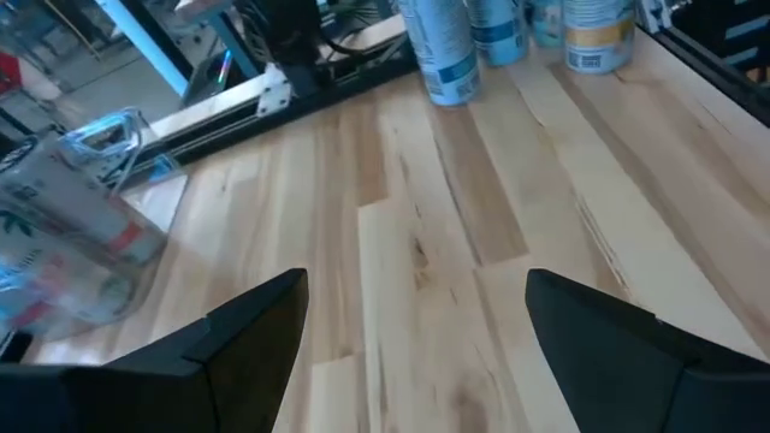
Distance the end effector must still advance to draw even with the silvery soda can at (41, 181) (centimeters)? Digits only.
25.0

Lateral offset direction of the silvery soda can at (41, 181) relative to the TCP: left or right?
left

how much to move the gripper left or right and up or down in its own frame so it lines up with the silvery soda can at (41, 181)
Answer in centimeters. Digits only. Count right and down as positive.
[-33.2, 3.3]

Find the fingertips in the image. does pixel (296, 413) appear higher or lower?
lower

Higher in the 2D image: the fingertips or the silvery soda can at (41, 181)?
the silvery soda can at (41, 181)

